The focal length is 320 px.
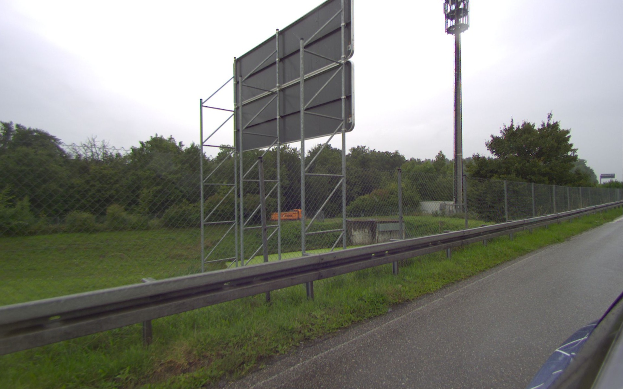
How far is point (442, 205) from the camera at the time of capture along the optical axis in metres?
59.2

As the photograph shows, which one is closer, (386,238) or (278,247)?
(278,247)

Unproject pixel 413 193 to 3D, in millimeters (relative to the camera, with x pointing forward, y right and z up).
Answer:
(59780, 19708, -535)

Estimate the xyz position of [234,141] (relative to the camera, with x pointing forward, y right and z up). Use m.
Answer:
(9.08, -2.05, 1.33)

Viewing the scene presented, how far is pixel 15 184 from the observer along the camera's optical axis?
4355 centimetres

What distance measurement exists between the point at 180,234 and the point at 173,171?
66.4ft

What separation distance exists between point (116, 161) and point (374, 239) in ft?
167

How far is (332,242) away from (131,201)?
37.9 m

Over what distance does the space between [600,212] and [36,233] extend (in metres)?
45.8

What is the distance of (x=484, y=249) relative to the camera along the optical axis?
297 inches

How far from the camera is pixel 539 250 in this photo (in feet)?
26.9

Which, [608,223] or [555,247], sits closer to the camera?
[555,247]

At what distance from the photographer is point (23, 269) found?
27.4m

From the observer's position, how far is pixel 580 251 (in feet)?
26.3

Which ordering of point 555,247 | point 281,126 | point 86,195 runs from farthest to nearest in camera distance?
point 86,195, point 555,247, point 281,126

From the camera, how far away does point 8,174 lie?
1714 inches

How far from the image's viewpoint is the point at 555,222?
42.7 ft

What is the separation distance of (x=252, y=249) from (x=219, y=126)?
33115 millimetres

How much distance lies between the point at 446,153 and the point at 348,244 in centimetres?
4383

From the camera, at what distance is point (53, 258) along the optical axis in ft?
97.2

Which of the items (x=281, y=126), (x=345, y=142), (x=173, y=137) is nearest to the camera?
(x=345, y=142)

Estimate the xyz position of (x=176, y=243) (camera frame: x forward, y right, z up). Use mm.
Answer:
(36907, -15027, -5827)

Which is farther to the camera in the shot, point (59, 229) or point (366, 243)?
point (366, 243)
